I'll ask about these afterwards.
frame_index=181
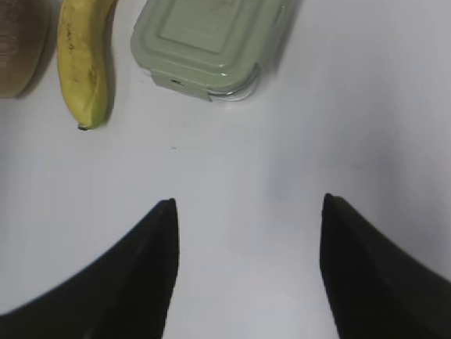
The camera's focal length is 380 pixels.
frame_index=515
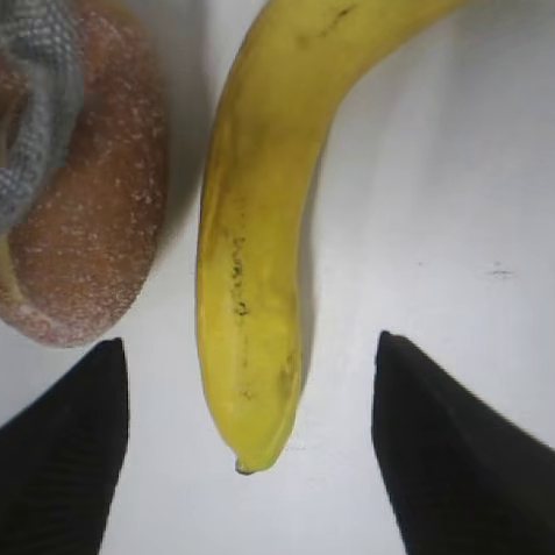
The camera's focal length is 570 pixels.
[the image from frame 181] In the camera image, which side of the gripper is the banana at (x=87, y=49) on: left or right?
Left
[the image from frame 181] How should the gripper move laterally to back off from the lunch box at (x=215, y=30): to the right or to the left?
Right
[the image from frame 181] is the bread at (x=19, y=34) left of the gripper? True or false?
True
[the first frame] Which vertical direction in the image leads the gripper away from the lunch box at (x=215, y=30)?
Down
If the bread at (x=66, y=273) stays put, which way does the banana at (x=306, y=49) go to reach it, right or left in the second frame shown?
Left
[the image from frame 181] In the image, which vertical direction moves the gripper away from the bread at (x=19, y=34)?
Down
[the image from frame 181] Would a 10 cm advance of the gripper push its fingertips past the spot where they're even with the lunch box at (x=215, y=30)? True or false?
False
